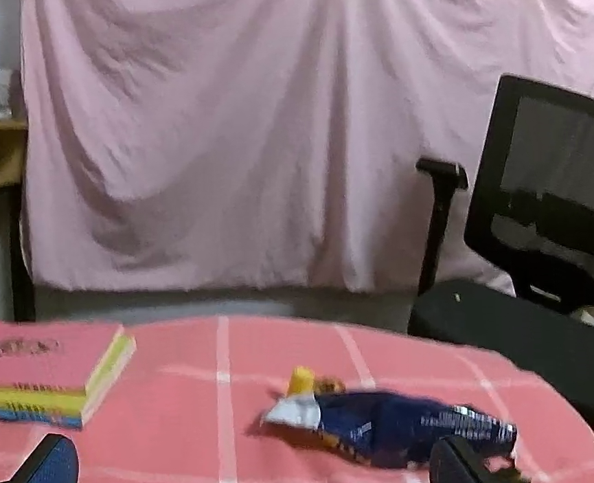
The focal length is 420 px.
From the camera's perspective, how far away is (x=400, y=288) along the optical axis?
1.100 metres

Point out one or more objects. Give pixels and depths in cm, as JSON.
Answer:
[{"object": "blue snack wrapper", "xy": [391, 418], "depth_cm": 21.0}, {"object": "small yellow scrap", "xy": [301, 381], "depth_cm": 25.3}]

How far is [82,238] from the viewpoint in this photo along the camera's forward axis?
0.962m

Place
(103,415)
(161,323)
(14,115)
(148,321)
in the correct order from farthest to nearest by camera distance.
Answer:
(148,321), (14,115), (161,323), (103,415)

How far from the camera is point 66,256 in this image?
949mm

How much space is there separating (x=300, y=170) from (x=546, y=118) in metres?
0.606

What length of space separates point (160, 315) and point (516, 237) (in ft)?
3.003

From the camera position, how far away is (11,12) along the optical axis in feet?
2.750

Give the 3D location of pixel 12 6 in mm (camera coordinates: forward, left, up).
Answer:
(836, 734, 701)

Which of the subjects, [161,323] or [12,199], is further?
[12,199]

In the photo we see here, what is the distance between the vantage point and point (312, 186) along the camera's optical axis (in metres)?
1.018

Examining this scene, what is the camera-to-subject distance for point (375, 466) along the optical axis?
20.8 centimetres

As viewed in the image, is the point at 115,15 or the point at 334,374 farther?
the point at 115,15

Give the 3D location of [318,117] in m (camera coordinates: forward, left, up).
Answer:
(0.995, -0.057, 0.303)

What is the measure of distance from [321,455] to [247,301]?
2.980 ft

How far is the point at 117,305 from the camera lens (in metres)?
1.065

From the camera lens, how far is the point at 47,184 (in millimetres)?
900

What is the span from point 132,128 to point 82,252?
33.6 cm
